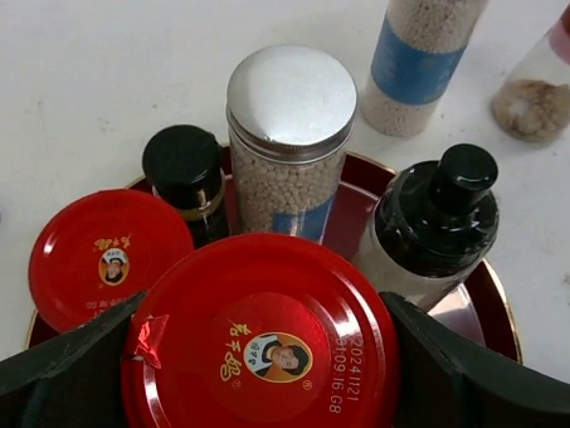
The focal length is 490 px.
Let me know the depth of pixel (176,155). (in centimeters) A rough figure will do.
Answer:
25 cm
Let me know the depth of pixel (132,186). (in centimeters) A rough figure will do.
Answer:
34 cm
Let me know the depth of pixel (330,385). (in centimeters) A rough figure will do.
Answer:
11 cm
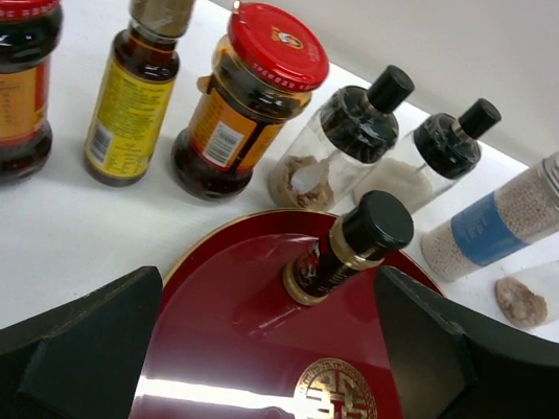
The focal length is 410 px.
Let me know the depth of pixel (473,238). (in centimeters) A rough figure will do.
Answer:
38 cm
Let me know the depth of pixel (471,19). (in centimeters) A rough figure will do.
Answer:
52 cm
Let me know the depth of pixel (391,69). (in centimeters) A rough figure will do.
Answer:
28 cm
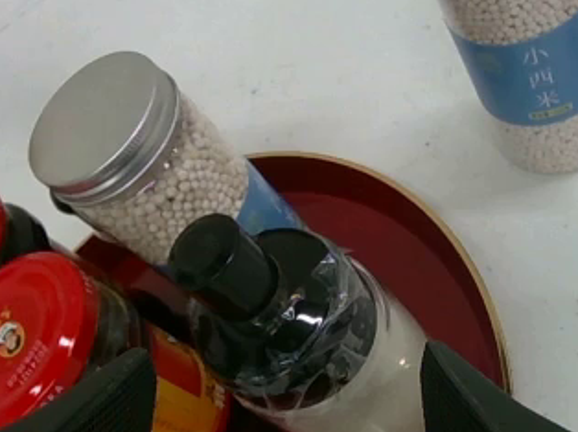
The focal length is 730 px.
Let me know the depth of pixel (113,227). (in centimeters) A rough figure will do.
Answer:
27 cm
Let me know the depth of pixel (54,214). (in centimeters) A rough figure will do.
Answer:
50 cm
Let me know the depth of pixel (148,21). (in centimeters) A rough figure will do.
Answer:
57 cm
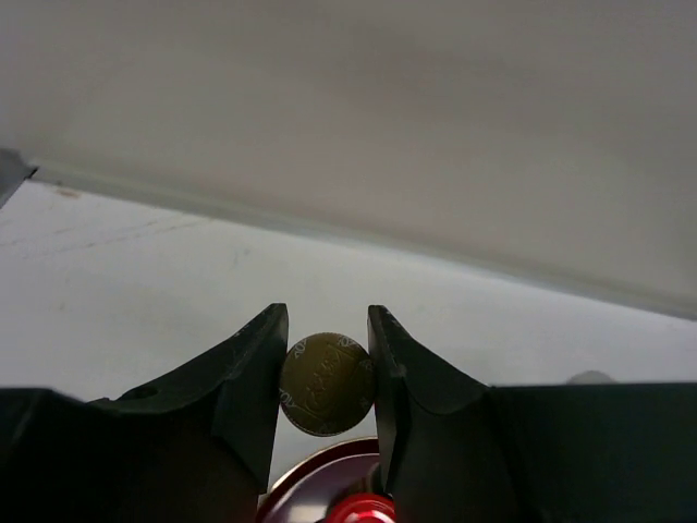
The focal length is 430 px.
Let me know the depth of pixel (303,193). (in centimeters) A rough figure will do.
Answer:
60 cm
Let me know the depth of pixel (245,366). (in centimeters) A rough figure will do.
Answer:
9 cm
Let me know the depth of pixel (329,354). (in centimeters) A rough figure will do.
Answer:
12 cm
